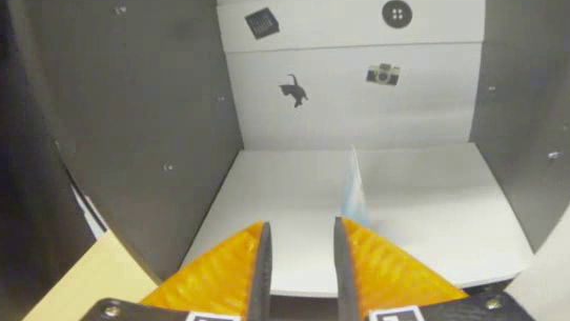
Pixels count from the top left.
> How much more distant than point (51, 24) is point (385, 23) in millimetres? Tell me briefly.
About 234 millimeters further away.
